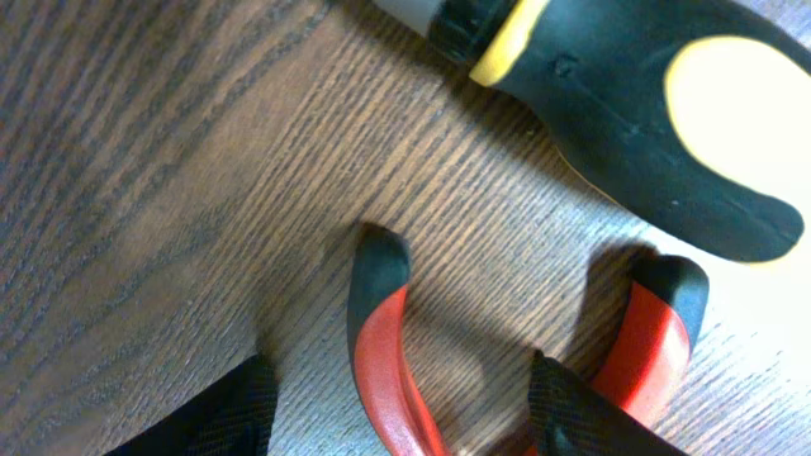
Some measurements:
the screwdriver at (663,82) gripper-relative location (mm; use signs: + is right and down and forward)	(35, -66, -14)
